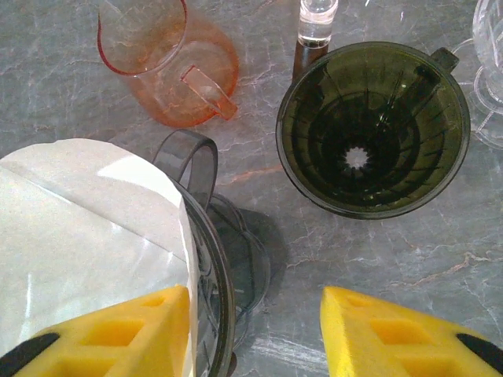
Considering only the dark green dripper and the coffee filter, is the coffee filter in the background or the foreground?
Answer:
the foreground
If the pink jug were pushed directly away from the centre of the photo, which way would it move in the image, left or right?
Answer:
left
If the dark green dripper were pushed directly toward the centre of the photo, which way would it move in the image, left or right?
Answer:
left
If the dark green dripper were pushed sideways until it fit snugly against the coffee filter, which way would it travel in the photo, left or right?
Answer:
left
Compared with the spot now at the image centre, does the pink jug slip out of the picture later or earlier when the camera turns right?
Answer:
earlier
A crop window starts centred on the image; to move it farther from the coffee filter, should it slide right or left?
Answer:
right
